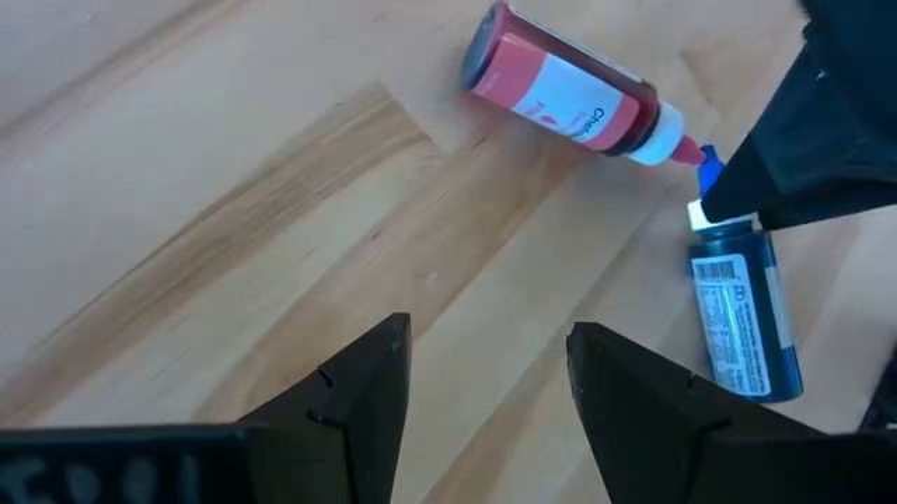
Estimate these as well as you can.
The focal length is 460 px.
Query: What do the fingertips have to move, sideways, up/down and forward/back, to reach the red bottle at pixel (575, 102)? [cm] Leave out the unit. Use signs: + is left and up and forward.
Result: -3.8, 5.1, 9.1
